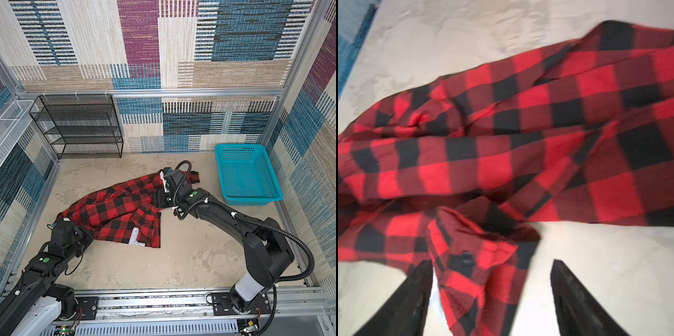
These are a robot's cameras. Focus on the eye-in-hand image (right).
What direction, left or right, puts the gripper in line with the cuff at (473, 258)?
left
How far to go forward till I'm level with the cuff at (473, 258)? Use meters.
0.062
